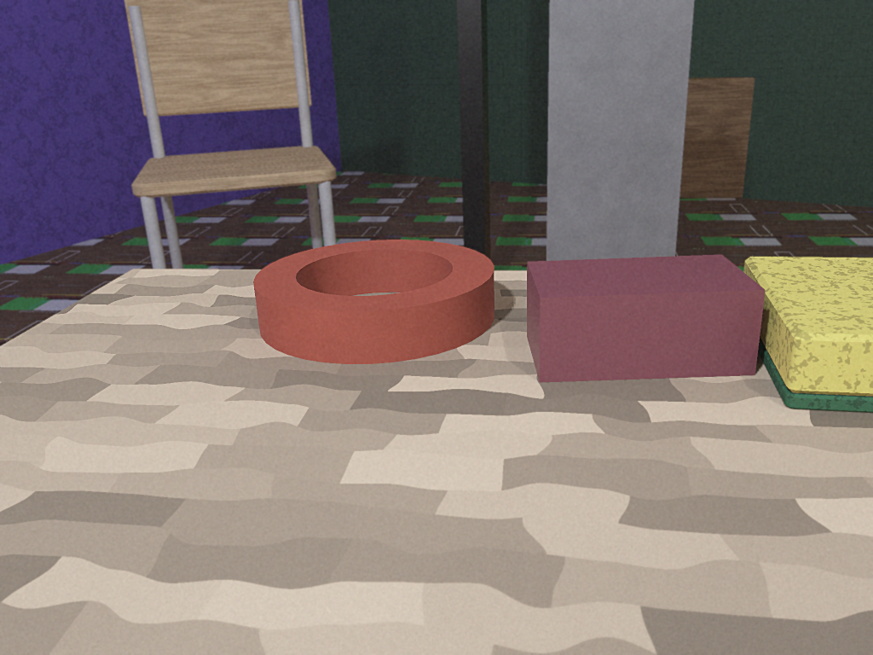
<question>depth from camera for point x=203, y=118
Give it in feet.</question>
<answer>approx. 11.5 ft</answer>
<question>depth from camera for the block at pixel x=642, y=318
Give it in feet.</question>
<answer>approx. 1.0 ft</answer>
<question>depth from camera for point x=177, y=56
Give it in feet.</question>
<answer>approx. 6.3 ft</answer>
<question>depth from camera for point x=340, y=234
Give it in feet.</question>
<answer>approx. 10.0 ft</answer>
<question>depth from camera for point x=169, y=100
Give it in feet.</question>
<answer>approx. 6.4 ft</answer>
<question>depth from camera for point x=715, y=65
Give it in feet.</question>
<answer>approx. 10.6 ft</answer>
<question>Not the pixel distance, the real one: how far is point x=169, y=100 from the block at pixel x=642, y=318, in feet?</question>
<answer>approx. 6.3 ft</answer>
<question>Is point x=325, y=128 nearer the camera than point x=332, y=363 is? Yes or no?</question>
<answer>no</answer>
